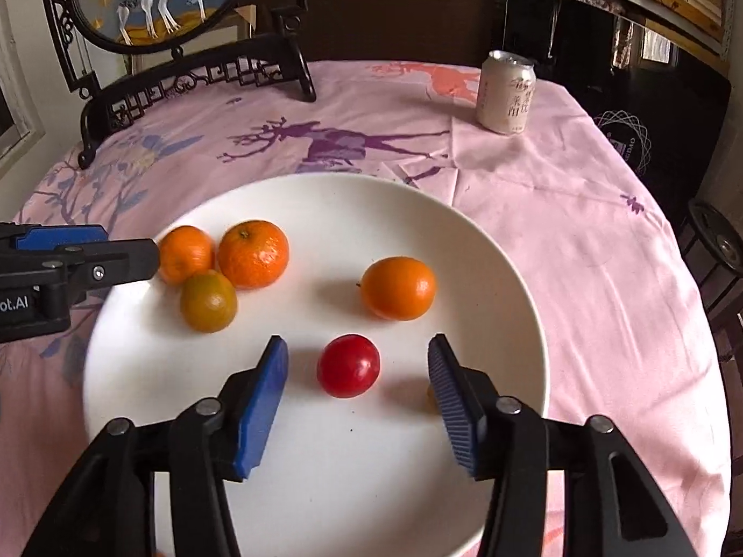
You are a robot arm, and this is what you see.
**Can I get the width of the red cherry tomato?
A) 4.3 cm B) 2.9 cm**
B

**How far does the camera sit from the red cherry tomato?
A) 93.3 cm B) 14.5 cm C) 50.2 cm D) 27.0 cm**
B

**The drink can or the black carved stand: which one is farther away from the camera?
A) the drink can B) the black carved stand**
B

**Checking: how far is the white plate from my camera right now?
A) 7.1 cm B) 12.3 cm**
B

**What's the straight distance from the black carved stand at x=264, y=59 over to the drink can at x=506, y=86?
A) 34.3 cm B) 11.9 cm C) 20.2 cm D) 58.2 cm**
A

